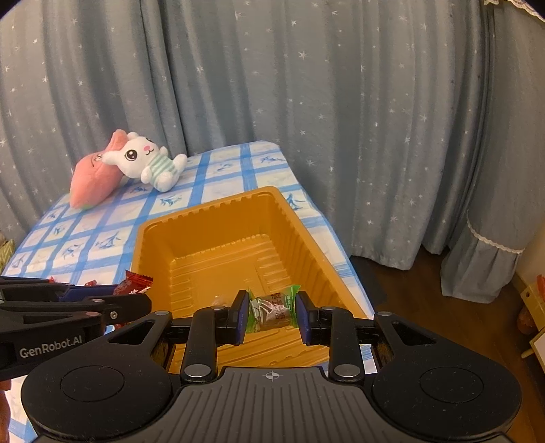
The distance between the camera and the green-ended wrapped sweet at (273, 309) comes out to 132 millimeters.
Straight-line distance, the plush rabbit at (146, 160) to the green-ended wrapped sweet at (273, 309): 505 millimeters.
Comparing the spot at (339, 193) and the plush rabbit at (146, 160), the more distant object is the spot at (339, 193).
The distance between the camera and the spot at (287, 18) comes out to 580 millimeters.
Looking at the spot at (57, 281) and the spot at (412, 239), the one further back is the spot at (412, 239).
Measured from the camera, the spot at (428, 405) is 37 millimeters away.
